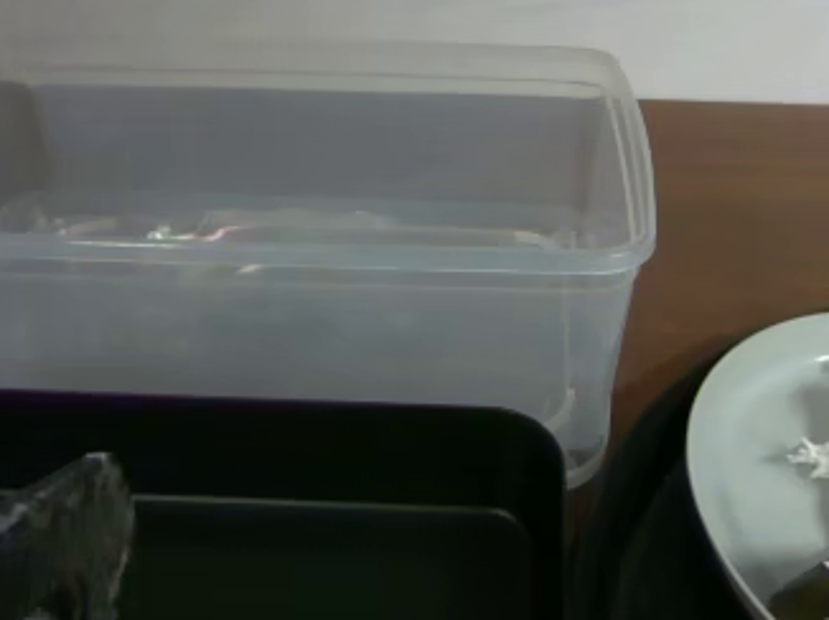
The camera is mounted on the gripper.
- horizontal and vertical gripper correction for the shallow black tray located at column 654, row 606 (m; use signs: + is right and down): [0.037, 0.161]
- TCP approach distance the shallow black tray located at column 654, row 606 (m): 0.110
